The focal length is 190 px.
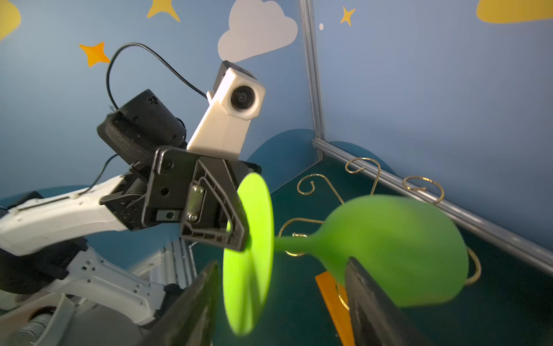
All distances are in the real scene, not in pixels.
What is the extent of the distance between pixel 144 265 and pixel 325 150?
843 mm

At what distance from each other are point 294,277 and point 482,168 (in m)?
0.545

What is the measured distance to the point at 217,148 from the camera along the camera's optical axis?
0.579 feet

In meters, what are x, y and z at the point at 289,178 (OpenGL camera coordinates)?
(0.055, -0.093, -0.957)

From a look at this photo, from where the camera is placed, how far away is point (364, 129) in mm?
717

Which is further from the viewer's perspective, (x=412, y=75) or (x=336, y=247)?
(x=412, y=75)

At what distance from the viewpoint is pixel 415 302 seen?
134 mm

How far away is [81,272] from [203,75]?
1.730 ft

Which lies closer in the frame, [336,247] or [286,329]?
[336,247]

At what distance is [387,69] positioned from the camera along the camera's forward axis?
0.553 meters

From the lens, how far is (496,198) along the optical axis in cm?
47.1

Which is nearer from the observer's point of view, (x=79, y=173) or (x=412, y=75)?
(x=412, y=75)

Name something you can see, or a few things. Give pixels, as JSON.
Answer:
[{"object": "lime-green wine glass", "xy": [389, 248]}]

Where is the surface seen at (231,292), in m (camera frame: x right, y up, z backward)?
(-0.029, -0.077, -0.119)

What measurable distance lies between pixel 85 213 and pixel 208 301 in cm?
29.8

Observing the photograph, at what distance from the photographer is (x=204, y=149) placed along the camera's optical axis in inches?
6.80

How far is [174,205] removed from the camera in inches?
6.57

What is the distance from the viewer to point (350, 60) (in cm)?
64.4
